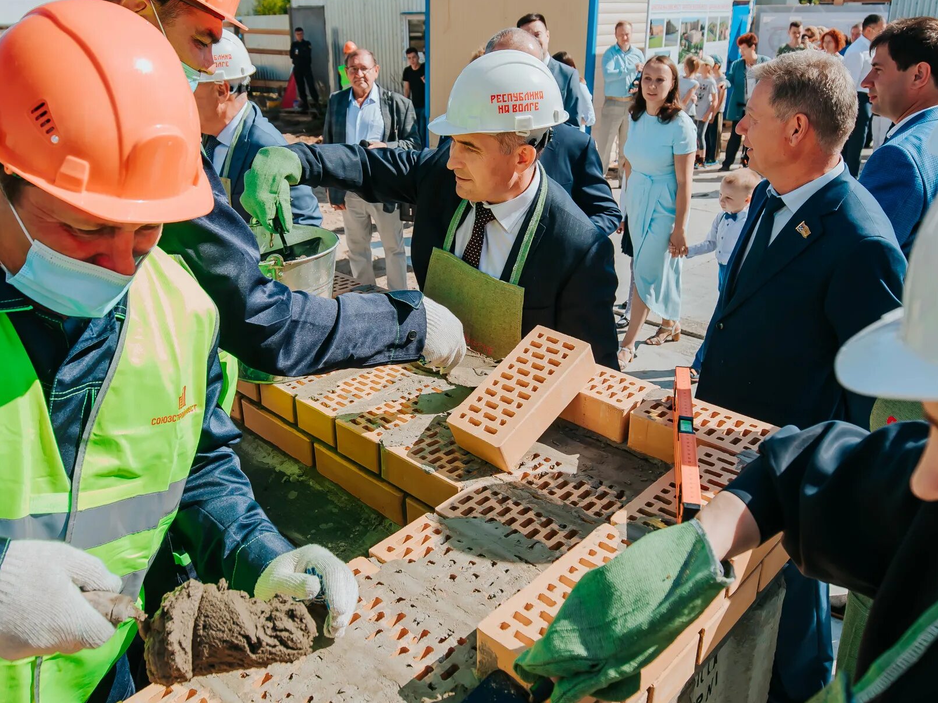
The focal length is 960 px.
### Can you tell if the orange hard hat at [92, 114] is more than 1300 mm away from the camera?
nope

### Can you tell if the spot at pixel [181, 626] is more than 480 mm away from the camera?
yep

### Can you tell if the cement mixture pile at [223, 632] is more than 500 mm away from the camera?
yep

### Can you tell if the green work glove at [625, 616] is more than 520 mm away from the camera?
yep

### Can you tell if the spot at pixel [4, 86] is more than 300 mm away from the camera?
yep

### Can you tell if the spot at pixel [797, 330] is more than 700 mm away from the camera?
yep

